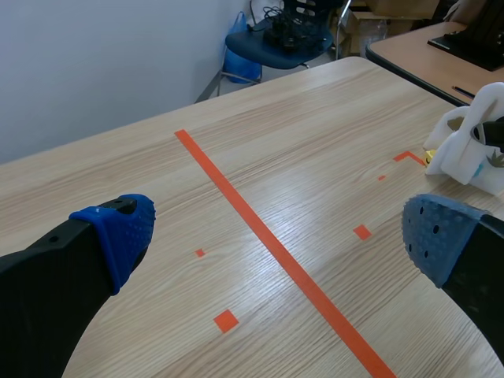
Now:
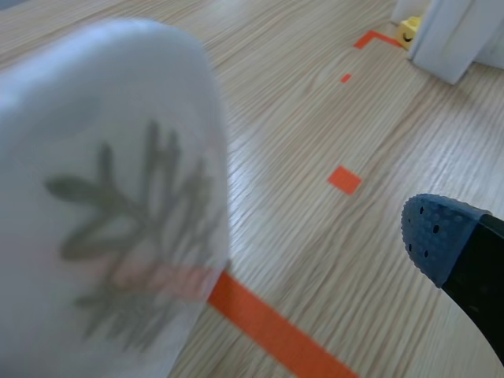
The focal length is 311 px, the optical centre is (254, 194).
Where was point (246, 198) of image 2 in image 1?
[309, 228]
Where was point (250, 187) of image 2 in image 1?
[312, 223]
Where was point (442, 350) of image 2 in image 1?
[387, 318]
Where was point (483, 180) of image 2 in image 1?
hidden
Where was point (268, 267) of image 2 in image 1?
[313, 260]
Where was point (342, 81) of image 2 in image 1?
[378, 179]
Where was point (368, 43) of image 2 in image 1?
[403, 159]
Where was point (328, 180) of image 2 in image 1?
[353, 230]
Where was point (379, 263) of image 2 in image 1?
[368, 274]
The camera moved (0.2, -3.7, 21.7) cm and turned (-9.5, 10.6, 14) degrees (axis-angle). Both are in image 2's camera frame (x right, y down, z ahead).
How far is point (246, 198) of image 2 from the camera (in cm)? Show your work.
Match in image 1: (309, 228)
Lens distortion: small
Corrected for the turn = (309, 228) rotated by (9.5, -10.6, -14) degrees = (251, 169)
Shift in y = 169 - 198 = -29 px
Pixels from centre = 169 - 194 = -25 px
Depth = (focal length * move down - pixels from centre * move ahead) / shift = (311 * (-3.7) - (-25) * 21.7) / (-29) = (-1150.7 - (-542.5)) / (-29) = -608.2 / (-29) = 21.0 cm
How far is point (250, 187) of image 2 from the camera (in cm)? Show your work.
Match in image 1: (312, 223)
Lens distortion: small
Corrected for the turn = (312, 223) rotated by (9.5, -10.6, -14) degrees = (253, 164)
Shift in y = 164 - 187 = -23 px
Pixels from centre = 164 - 194 = -30 px
Depth = (focal length * move down - pixels from centre * move ahead) / shift = (311 * (-3.7) - (-30) * 21.7) / (-23) = (-1150.7 - (-651)) / (-23) = -499.7 / (-23) = 21.7 cm
